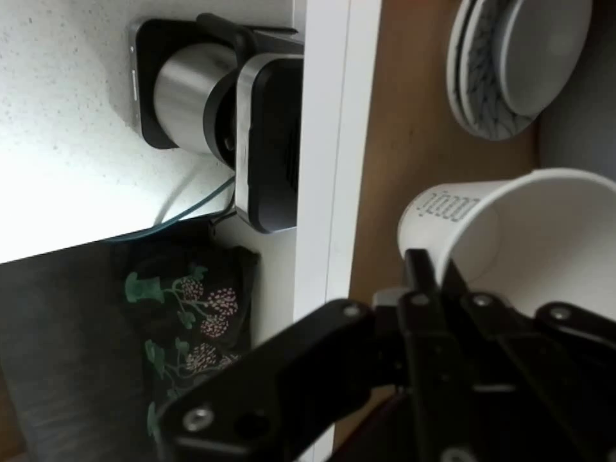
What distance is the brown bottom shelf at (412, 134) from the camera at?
I'd say 232 mm.
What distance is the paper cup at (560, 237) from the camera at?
I'd say 193 mm.
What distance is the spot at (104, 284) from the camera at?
I'd say 1201 mm.
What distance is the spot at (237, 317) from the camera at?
I'd say 1134 mm.
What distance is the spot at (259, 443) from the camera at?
I'd say 87 mm.
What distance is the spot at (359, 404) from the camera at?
I'd say 121 mm.
